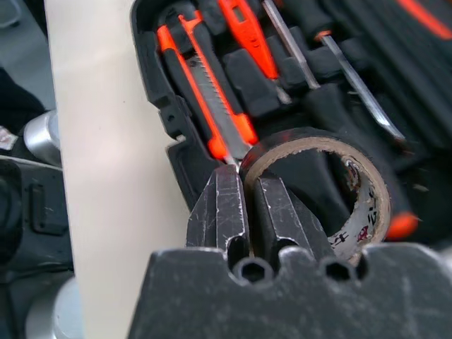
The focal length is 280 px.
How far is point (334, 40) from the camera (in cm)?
17.3
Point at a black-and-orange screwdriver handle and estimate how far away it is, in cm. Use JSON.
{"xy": [242, 21], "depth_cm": 18.4}
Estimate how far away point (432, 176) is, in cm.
14.5
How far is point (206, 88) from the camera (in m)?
0.176
